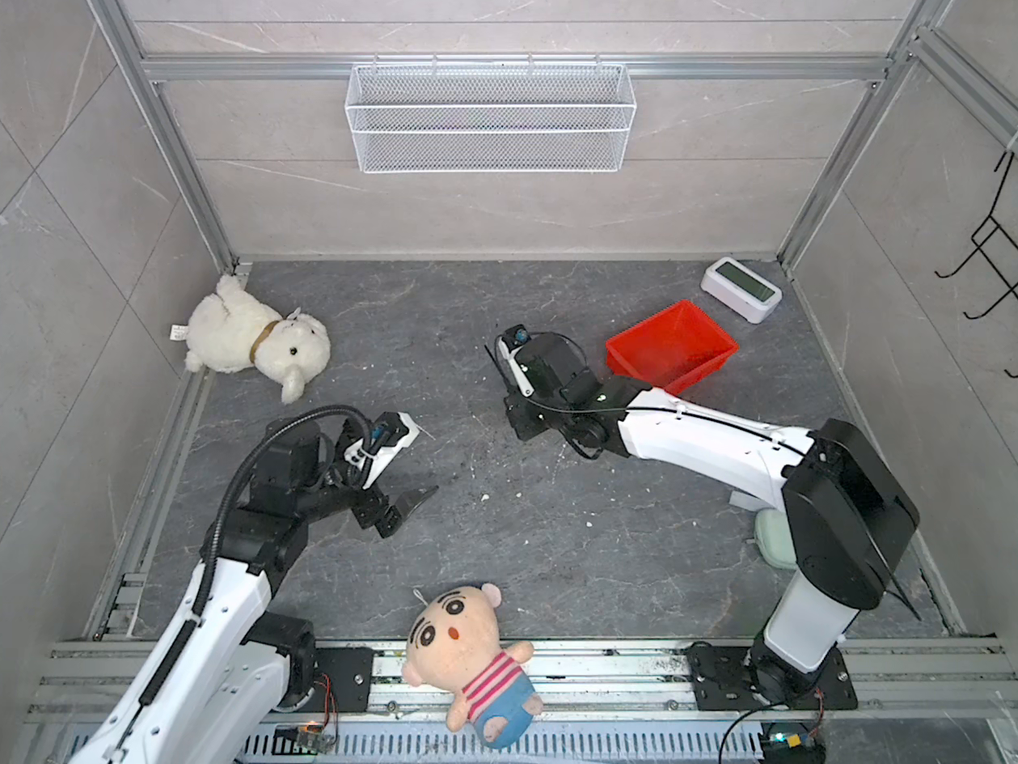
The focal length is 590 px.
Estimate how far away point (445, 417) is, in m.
1.01
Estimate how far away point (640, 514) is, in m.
0.89
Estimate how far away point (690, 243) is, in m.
1.26
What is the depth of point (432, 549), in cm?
86.1
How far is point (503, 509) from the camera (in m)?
0.90
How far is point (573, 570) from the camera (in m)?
0.84
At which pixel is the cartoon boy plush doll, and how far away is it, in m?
(454, 643), 0.701 m
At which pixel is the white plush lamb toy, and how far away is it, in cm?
(227, 331), 100.1 cm
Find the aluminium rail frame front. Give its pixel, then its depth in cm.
(599, 702), 74.3 cm
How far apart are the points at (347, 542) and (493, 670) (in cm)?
28.1
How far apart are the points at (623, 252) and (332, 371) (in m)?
0.66
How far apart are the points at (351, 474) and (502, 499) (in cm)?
31.3
